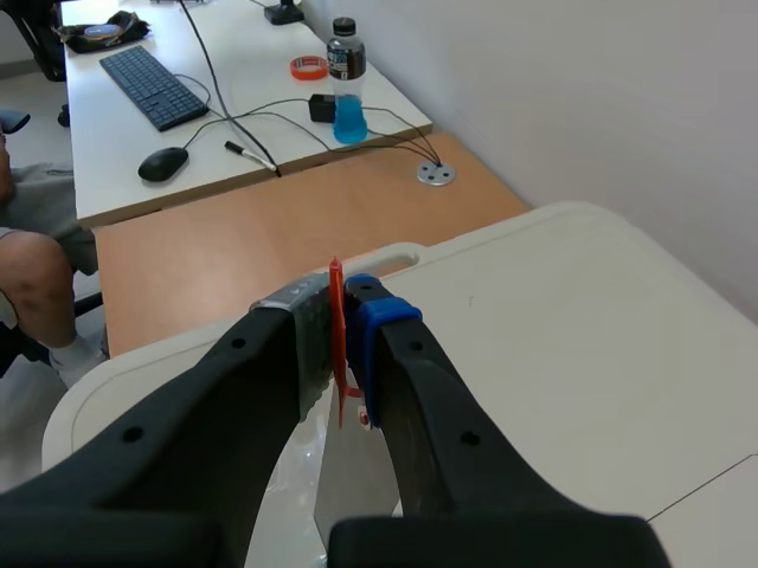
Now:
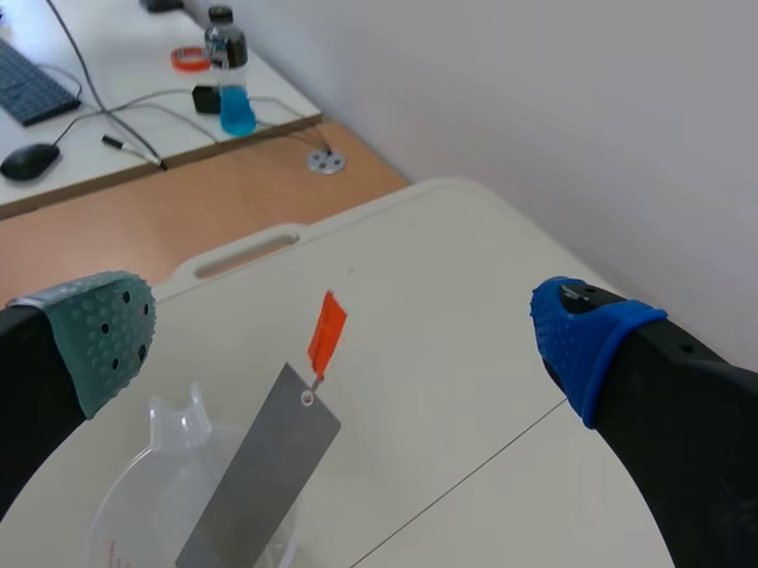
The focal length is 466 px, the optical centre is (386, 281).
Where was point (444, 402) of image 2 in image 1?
[573, 458]
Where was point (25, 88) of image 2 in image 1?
[163, 96]
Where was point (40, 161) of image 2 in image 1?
[172, 164]
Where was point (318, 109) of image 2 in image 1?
[428, 120]
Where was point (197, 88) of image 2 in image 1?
[313, 97]
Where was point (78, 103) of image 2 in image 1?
[207, 110]
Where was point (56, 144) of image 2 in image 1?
[185, 149]
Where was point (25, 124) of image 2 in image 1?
[161, 130]
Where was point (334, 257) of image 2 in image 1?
[454, 282]
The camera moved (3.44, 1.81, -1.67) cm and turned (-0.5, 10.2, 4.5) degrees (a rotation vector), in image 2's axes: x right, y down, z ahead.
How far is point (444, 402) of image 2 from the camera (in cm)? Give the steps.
Match in image 1: (573, 458)
Lens distortion: small
Without the rotation = (573, 458) rotated by (0.5, -10.2, -4.5) degrees = (494, 433)
Disparity in x = 494 − 444 = 50 px
Pixels from centre = 494 − 386 = 108 px
Depth = (focal length × move right − pixels from centre × move ahead) ÷ disparity = (466 × 3.44 − 108 × (-1.67)) ÷ 50 = (1603.04 − (-180.36)) ÷ 50 = 1783.4 ÷ 50 = 35.7 cm
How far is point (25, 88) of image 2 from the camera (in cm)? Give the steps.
Match in image 1: (163, 96)
Lens distortion: small
Without the rotation = (163, 96) rotated by (0.5, -10.2, -4.5) degrees = (33, 93)
Disparity in x = 33 − 25 = 8 px, too small to triangulate
Depth ≈ 92.7 cm
